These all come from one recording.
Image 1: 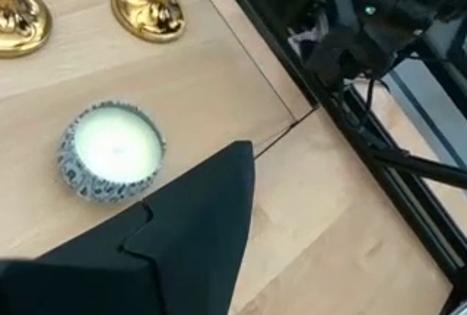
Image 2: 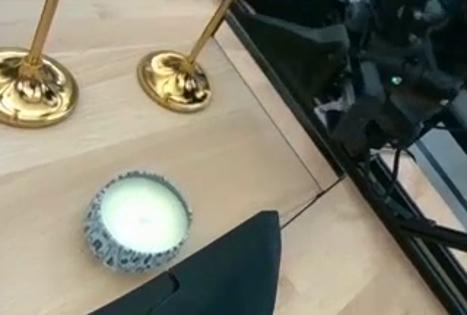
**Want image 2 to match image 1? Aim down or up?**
down

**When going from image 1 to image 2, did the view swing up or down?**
up

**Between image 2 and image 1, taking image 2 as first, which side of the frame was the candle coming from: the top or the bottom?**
the bottom

